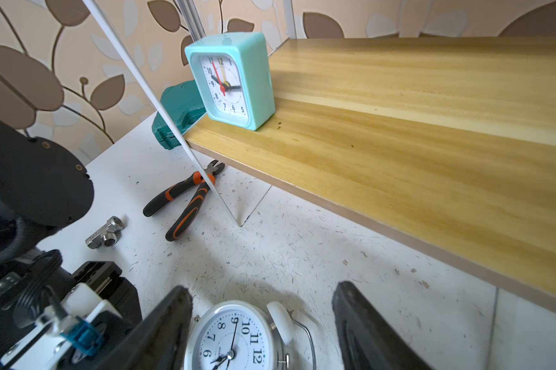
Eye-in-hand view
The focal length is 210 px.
To tow the metal fitting over to the mint clock seen at <230, 80>, which way should the robot drag it, right or left?
A. left
B. right

B.

For a narrow frame that holds only half the photo, right or left, which half should go in so the metal fitting is included?
A. left
B. right

A.

If y counts upward from the bottom of the image, does min(y of the white twin-bell clock seen at <232, 339>, y of the mint clock seen at <230, 80>) equal the y of the white twin-bell clock seen at <232, 339>?
A. yes
B. no

A.

If your eyes travel up the frame, which of the mint clock seen at <230, 80> or the metal fitting is the final one they meet?
A. the mint clock
B. the metal fitting

A.

